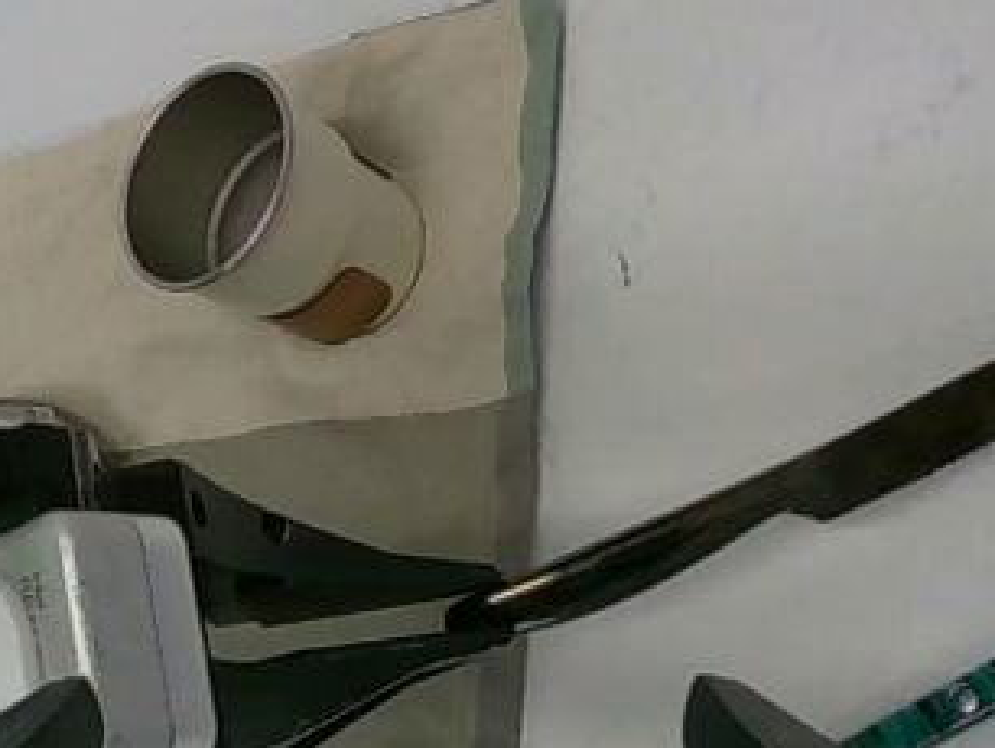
The physical width of the cup comes out to 2.8 inches.
Lengthwise, the cup comes in at around 4.1 inches.
